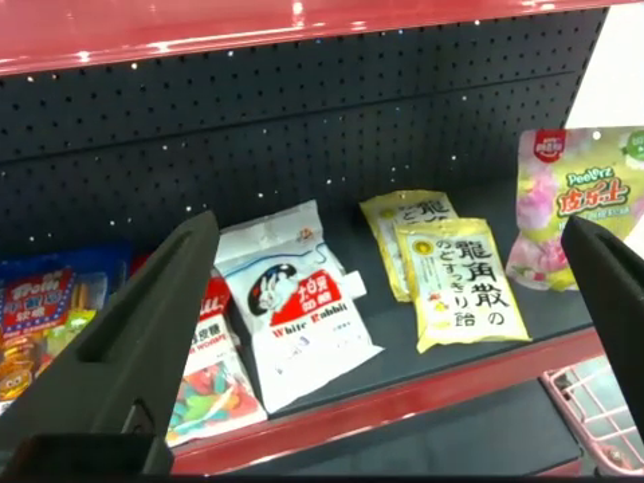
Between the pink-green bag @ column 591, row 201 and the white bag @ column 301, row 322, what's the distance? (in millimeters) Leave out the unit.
350
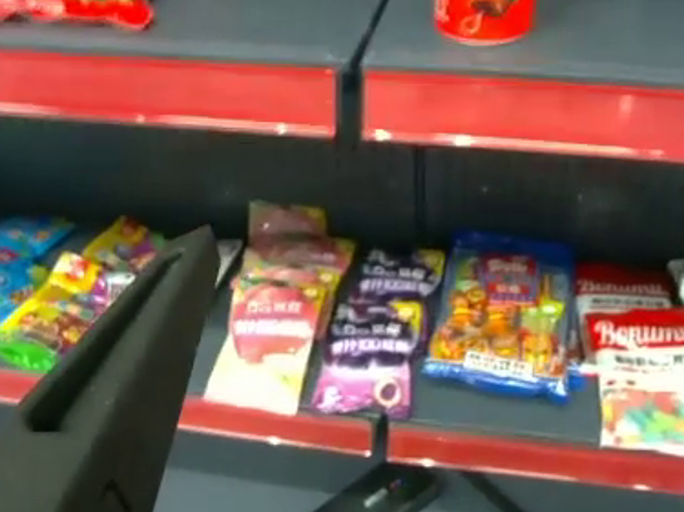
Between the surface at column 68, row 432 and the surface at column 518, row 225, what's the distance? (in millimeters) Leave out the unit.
738
